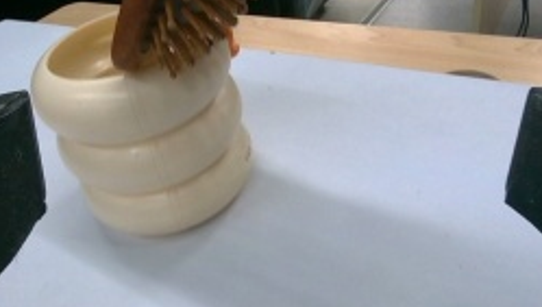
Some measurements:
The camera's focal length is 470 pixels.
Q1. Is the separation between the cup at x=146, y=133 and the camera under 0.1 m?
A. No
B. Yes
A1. A.

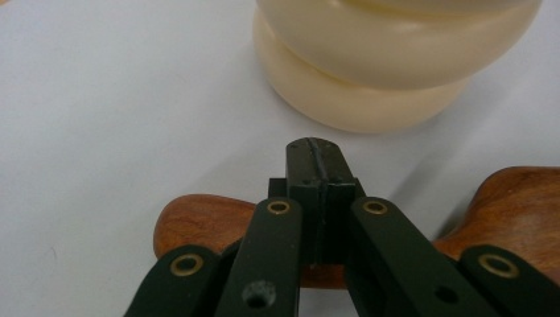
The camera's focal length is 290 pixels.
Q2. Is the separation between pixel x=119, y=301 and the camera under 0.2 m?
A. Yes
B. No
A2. A.

